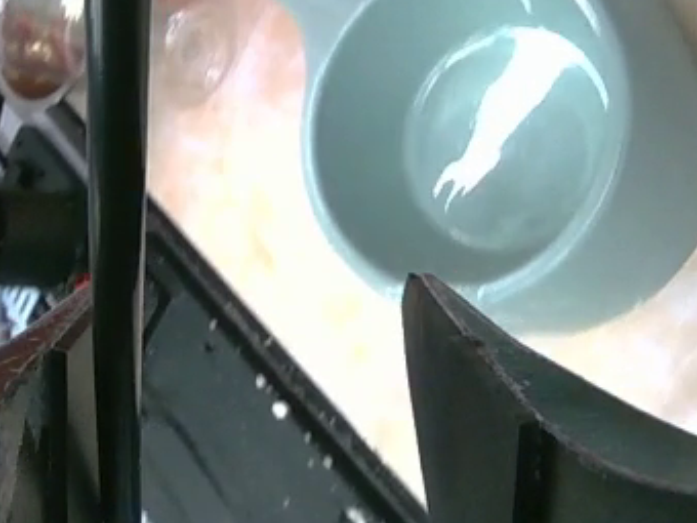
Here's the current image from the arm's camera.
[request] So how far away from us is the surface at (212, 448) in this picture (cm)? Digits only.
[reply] 42.5
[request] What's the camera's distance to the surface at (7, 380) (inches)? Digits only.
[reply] 3.6
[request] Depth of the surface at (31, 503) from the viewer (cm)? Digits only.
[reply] 8.7
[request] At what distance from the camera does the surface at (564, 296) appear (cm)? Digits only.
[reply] 28.3
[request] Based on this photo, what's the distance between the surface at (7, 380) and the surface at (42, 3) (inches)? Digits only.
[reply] 13.6
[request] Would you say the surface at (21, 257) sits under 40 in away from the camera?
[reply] Yes
